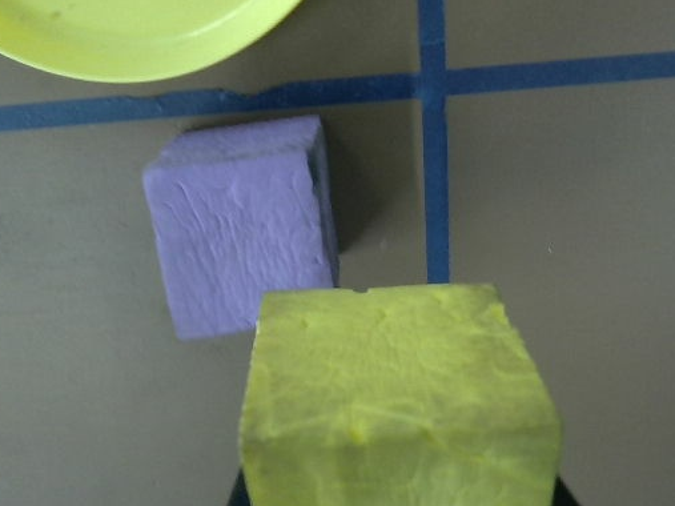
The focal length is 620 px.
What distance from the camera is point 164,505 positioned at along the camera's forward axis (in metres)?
0.319

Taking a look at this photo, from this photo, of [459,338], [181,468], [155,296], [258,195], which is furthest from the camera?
[181,468]

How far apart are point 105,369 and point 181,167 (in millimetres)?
138

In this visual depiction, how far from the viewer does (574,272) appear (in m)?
0.271

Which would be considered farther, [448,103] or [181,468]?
[181,468]

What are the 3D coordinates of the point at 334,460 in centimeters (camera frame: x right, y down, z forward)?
(0.0, 3.9, 11.5)

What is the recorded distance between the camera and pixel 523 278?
0.272m

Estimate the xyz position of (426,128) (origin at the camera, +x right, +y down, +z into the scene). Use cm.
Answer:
(3.6, -5.0, 24.8)

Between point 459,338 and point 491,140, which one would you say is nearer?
point 459,338

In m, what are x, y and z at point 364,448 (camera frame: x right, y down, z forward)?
(0.005, 0.036, 0.114)

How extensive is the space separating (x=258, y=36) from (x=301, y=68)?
0.028 metres

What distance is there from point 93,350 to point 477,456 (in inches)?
8.67

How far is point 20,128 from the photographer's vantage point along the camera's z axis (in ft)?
0.816

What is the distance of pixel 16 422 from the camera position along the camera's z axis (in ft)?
0.987

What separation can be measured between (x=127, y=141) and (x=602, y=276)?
0.211 m

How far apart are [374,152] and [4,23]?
144 mm

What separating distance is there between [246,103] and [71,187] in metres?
0.082

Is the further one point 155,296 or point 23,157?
point 155,296

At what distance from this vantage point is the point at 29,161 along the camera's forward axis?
25.4cm

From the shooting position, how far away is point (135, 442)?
305 millimetres

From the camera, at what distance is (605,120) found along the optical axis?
0.247m

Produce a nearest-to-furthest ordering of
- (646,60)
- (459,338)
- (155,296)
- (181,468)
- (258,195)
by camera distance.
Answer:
(459,338) → (258,195) → (646,60) → (155,296) → (181,468)

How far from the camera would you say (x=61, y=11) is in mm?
227
